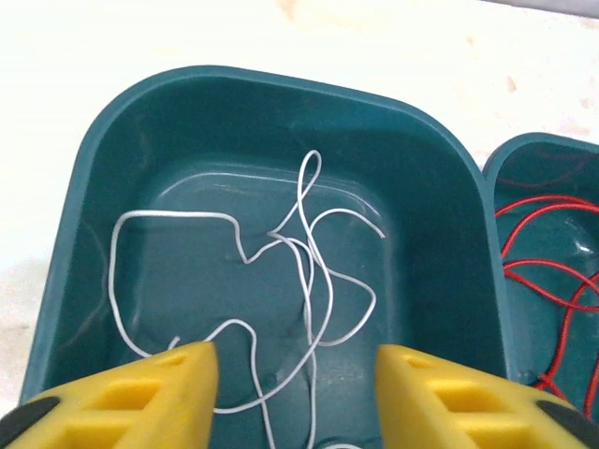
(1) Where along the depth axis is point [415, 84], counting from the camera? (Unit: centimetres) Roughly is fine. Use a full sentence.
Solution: In this image, the depth of point [415, 84] is roughly 26 centimetres.
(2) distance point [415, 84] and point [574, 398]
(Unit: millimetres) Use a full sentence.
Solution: Point [574, 398] lies at a distance from point [415, 84] of about 227 millimetres.
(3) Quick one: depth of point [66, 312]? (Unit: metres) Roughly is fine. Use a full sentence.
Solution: Point [66, 312] is at a depth of 0.11 metres.
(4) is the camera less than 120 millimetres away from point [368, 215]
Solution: No
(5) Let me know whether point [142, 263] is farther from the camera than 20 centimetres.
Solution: No
